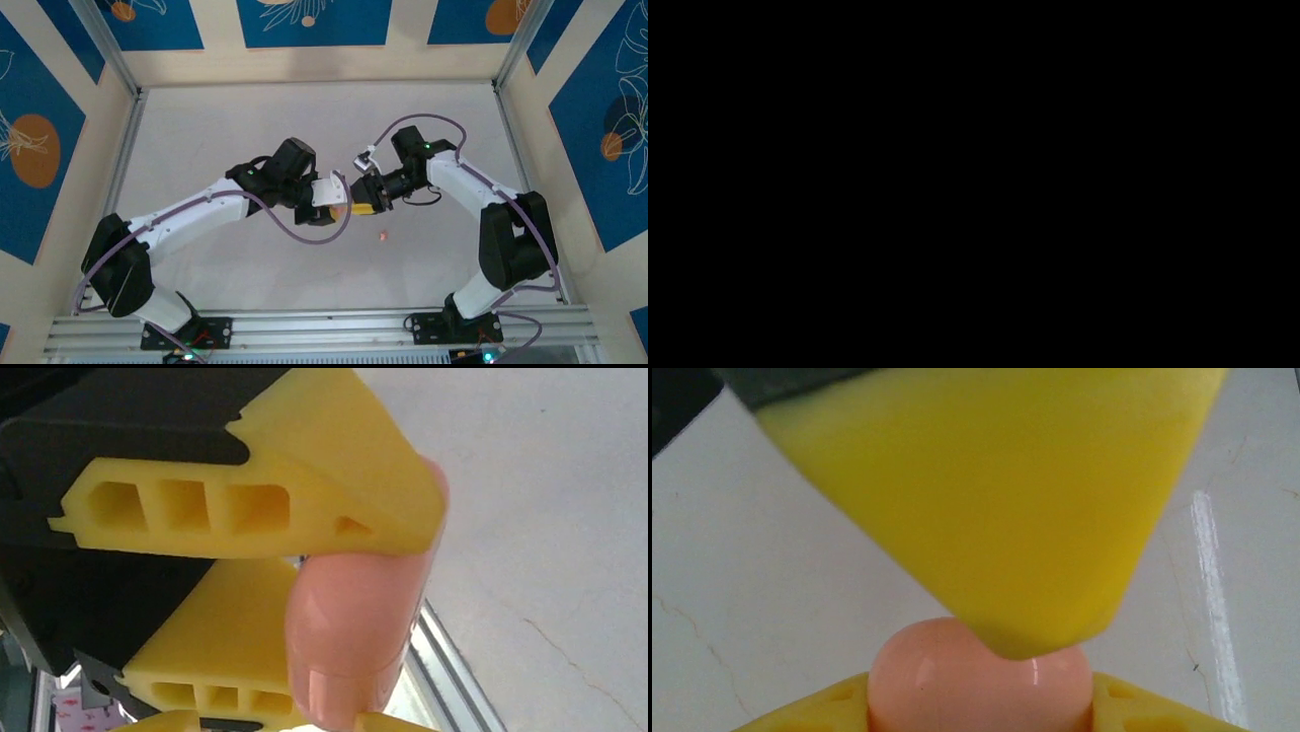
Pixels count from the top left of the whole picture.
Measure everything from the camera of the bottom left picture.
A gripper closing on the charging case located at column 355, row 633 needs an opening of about 2cm.
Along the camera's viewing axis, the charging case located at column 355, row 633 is 8cm out.
